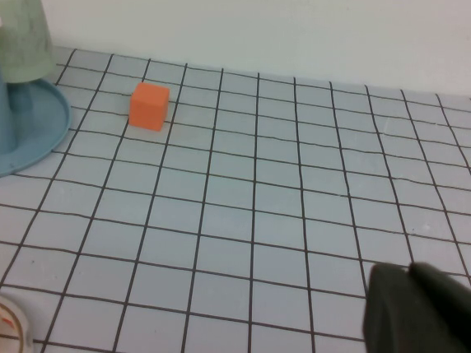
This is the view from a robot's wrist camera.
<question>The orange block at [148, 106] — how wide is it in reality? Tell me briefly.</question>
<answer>The orange block at [148, 106]: about 0.041 m.</answer>
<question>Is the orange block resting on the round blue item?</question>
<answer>No, the orange block sits apart from the round blue item.</answer>
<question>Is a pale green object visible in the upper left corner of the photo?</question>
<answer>Yes, it is.</answer>
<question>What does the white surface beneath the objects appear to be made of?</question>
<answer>Ceramic tiles</answer>
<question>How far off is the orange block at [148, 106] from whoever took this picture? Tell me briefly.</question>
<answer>Depth: 0.544 m.</answer>
